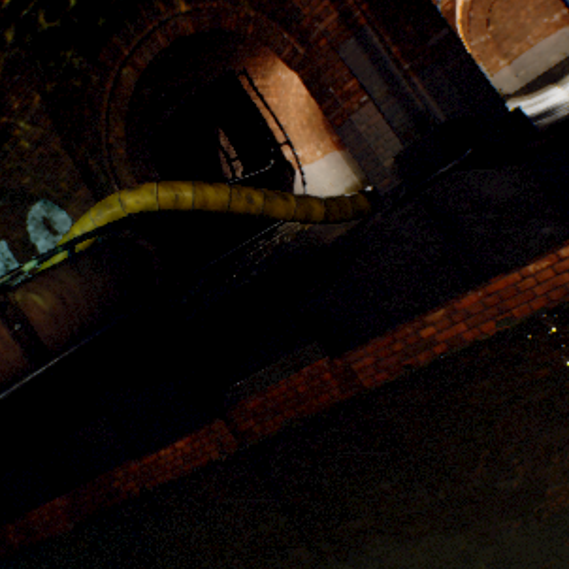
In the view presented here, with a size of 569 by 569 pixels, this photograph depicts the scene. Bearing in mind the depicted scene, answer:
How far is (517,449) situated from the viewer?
6.31 m

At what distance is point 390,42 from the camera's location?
752 centimetres

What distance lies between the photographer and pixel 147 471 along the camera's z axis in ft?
26.8

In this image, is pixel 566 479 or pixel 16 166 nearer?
pixel 566 479

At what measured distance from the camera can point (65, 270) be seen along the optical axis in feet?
22.5

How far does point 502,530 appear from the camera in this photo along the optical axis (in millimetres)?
6636

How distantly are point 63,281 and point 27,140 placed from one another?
342 centimetres

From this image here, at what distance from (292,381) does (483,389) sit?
2053 mm

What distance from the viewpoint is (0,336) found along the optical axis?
20.8 feet

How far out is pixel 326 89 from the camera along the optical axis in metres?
8.09

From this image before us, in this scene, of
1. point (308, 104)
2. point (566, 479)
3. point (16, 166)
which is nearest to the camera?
point (566, 479)

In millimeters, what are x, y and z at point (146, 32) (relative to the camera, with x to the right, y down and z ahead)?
(-2089, -3754, 8517)

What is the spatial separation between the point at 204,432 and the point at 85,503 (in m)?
2.66

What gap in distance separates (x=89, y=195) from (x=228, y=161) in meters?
4.57

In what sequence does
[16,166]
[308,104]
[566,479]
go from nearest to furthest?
1. [566,479]
2. [16,166]
3. [308,104]

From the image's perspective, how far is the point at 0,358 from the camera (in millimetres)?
6354

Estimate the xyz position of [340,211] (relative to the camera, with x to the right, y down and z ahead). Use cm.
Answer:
(75, -110, 899)

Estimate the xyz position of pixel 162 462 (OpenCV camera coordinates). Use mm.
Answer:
(-1669, 2334, 8026)

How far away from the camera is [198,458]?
778 cm

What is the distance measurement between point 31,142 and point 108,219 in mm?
2258

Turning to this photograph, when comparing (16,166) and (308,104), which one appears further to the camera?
(308,104)

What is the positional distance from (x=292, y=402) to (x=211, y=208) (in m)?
2.80

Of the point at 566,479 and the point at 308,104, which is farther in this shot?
the point at 308,104
